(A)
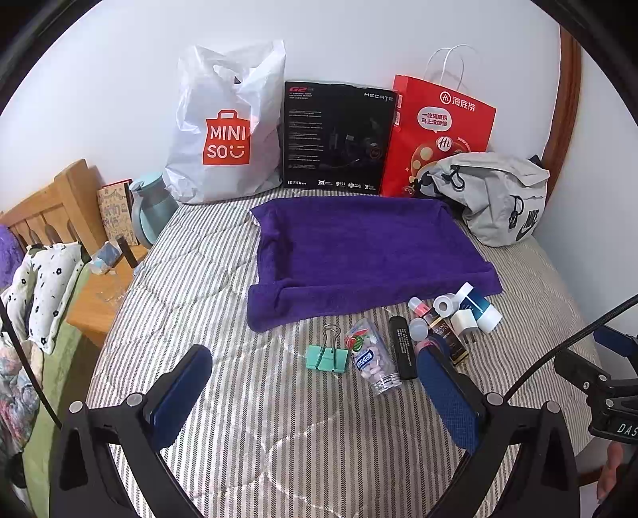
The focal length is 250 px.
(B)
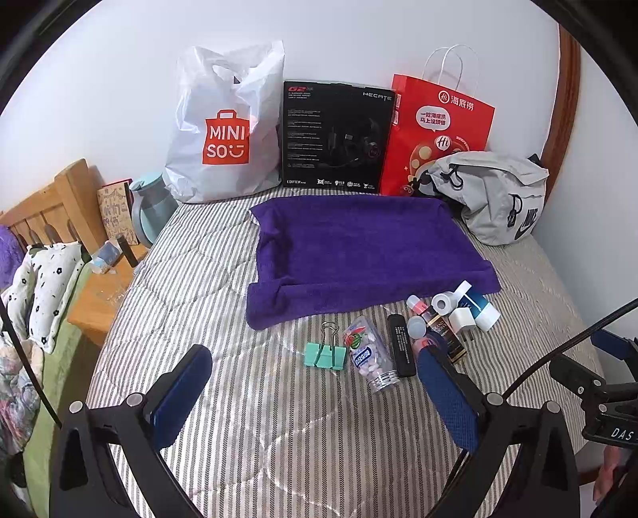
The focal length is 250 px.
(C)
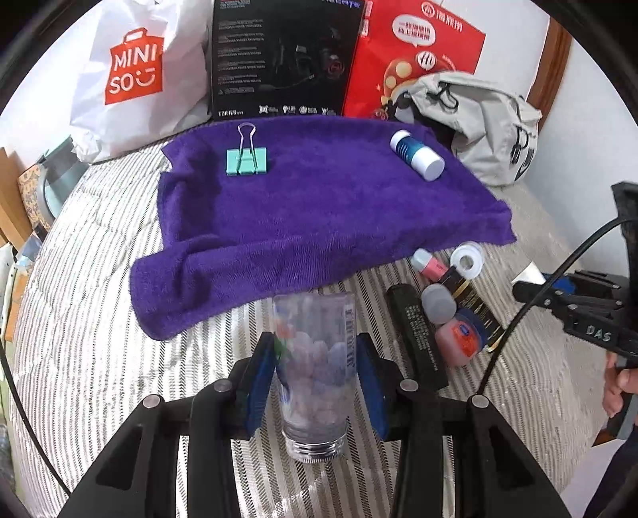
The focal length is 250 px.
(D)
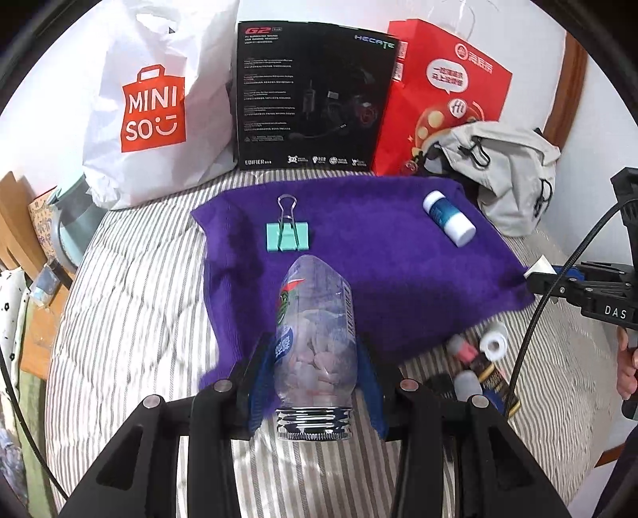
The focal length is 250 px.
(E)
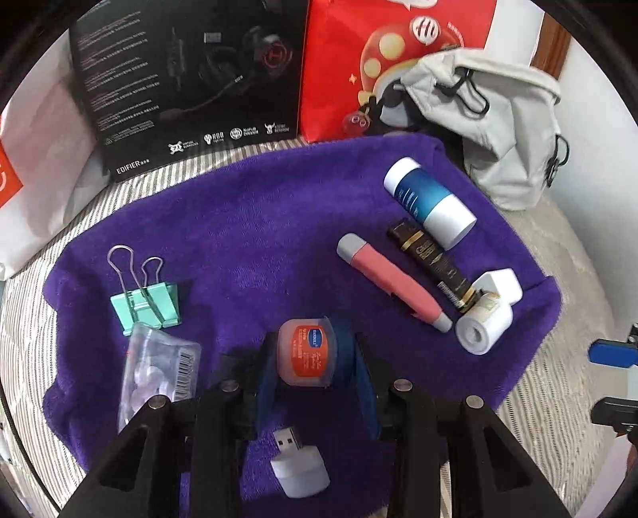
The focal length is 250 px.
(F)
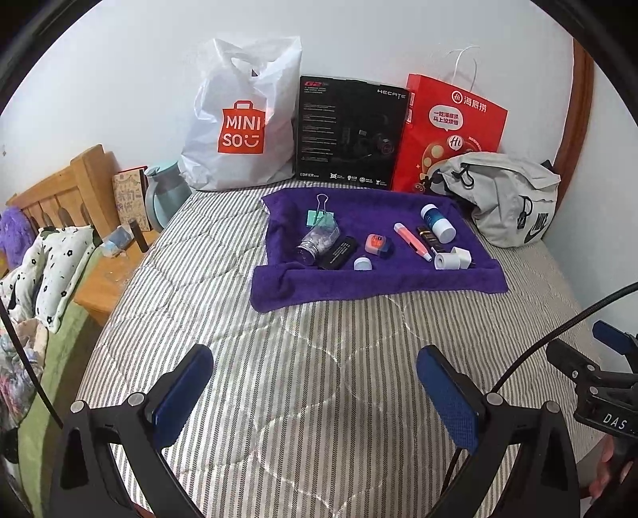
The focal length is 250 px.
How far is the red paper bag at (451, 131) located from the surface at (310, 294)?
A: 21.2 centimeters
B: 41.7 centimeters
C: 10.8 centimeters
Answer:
B: 41.7 centimeters
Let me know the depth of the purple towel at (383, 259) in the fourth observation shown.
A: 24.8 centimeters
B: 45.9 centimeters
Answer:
A: 24.8 centimeters
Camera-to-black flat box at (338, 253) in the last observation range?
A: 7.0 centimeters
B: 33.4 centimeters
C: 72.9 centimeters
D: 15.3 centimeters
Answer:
B: 33.4 centimeters
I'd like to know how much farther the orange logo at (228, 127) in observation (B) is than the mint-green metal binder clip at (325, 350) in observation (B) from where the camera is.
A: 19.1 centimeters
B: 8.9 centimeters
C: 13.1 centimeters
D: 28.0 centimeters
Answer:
B: 8.9 centimeters
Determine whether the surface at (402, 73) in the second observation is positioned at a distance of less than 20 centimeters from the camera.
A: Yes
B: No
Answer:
B: No
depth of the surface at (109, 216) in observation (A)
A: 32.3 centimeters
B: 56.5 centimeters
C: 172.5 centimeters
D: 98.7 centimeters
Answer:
B: 56.5 centimeters
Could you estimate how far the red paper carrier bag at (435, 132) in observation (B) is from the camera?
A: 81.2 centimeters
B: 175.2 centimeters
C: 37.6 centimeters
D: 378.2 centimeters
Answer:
C: 37.6 centimeters
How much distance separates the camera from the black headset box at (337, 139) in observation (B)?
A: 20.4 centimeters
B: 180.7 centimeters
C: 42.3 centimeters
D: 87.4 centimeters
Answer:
C: 42.3 centimeters
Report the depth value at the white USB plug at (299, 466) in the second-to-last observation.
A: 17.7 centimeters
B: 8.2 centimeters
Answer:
B: 8.2 centimeters
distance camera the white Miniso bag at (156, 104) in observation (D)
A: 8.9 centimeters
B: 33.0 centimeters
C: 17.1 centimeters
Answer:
C: 17.1 centimeters
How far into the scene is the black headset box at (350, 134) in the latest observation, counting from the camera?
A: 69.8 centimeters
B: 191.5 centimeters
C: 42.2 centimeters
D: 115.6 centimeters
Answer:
C: 42.2 centimeters
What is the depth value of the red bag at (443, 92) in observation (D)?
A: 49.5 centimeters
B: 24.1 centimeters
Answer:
B: 24.1 centimeters
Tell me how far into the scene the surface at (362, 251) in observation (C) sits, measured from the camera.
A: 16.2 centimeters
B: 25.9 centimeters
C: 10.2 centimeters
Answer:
A: 16.2 centimeters
